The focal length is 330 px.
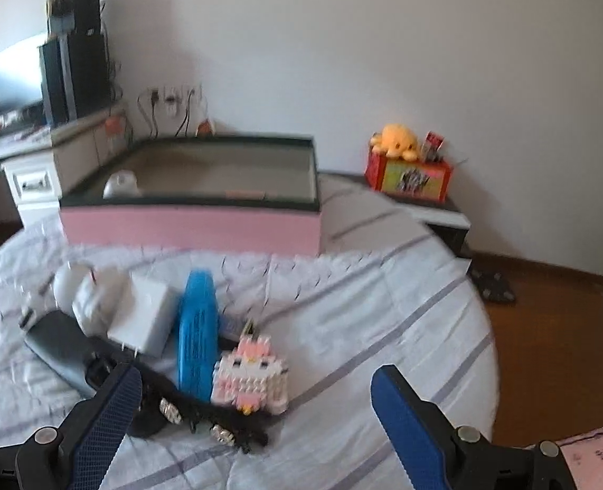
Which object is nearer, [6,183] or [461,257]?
[461,257]

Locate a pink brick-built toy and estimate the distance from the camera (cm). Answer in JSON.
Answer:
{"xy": [253, 375], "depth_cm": 16.6}

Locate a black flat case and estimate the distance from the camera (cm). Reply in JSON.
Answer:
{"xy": [65, 348], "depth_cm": 17.2}

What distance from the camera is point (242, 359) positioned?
6.89 inches

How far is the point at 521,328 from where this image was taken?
125.3 centimetres

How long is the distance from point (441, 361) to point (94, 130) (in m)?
1.323

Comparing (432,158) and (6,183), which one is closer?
(432,158)

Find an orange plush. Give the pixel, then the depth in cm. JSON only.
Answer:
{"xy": [398, 139], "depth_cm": 115.2}

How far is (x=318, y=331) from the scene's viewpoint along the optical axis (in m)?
0.227

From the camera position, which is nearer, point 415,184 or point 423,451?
point 423,451

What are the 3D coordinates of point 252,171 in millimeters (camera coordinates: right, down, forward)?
(-72, -112, 483)

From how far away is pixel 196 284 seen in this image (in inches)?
8.44

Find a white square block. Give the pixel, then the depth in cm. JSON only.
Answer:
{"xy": [150, 313], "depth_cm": 19.2}

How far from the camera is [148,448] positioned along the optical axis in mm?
138

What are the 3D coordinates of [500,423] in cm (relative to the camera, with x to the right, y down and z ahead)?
(72.1, 57.5, 84.7)

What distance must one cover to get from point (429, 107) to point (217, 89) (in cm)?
89.3

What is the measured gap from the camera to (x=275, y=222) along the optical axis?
290mm

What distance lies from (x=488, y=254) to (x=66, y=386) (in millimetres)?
1888

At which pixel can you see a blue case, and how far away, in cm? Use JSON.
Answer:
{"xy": [197, 330], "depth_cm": 19.2}

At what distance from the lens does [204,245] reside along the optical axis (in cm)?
30.2

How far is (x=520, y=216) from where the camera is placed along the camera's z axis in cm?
148.3

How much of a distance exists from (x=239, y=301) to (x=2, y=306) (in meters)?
0.230
